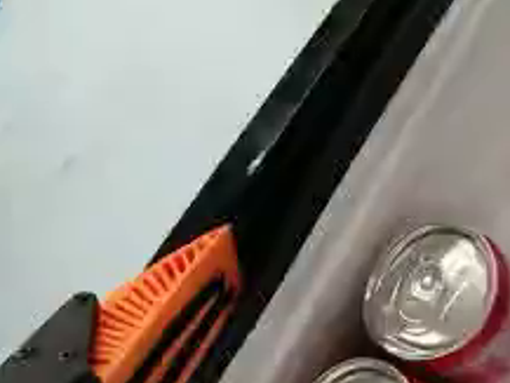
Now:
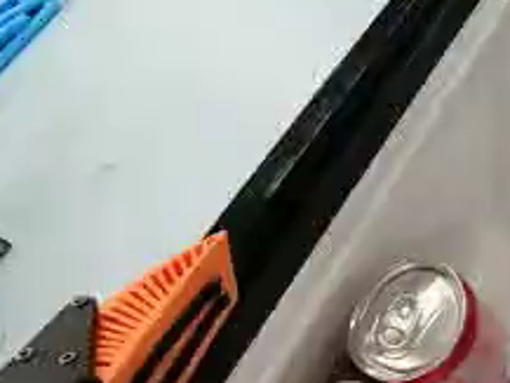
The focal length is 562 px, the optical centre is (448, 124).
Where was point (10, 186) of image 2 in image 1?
out of view
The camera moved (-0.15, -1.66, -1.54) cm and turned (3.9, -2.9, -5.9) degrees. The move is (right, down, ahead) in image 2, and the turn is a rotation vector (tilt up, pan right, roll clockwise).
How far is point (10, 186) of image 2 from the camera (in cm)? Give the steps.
Match in image 1: out of view, so can't triangulate
Depth ≈ 192.9 cm
